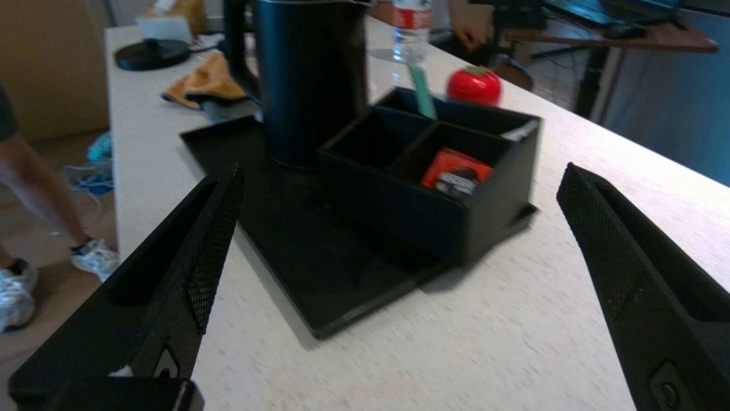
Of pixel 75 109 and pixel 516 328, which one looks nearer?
pixel 516 328

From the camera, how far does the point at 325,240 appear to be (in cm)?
39.4

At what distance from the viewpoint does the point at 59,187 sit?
141.2 cm

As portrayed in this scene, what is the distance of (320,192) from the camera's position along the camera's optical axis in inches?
17.79

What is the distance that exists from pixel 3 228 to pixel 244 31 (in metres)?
1.989

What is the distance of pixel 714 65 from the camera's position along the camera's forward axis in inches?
49.65

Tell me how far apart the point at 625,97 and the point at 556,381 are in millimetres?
1590

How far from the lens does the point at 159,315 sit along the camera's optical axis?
0.073 metres

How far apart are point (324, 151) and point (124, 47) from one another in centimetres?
67.4

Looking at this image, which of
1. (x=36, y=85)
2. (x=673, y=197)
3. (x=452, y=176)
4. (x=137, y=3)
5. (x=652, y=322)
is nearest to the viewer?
(x=652, y=322)

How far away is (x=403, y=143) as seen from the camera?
42.9cm

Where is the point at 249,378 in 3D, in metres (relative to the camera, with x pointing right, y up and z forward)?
(-0.078, -0.116, 0.290)

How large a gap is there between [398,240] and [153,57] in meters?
0.656

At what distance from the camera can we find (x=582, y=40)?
1.052 m

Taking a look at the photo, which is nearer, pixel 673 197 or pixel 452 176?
pixel 452 176

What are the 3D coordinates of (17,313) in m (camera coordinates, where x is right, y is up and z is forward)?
(-1.126, -0.348, 1.394)

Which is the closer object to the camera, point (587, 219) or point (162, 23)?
point (587, 219)

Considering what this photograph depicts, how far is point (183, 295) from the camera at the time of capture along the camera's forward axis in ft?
0.272

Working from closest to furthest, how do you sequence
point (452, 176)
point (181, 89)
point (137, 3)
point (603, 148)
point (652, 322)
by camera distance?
1. point (652, 322)
2. point (452, 176)
3. point (603, 148)
4. point (181, 89)
5. point (137, 3)

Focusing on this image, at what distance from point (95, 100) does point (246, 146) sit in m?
2.264

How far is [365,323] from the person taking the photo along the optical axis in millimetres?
324

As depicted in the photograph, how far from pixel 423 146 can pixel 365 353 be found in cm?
18.3

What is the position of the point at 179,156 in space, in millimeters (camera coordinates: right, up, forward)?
(-232, 62, 533)
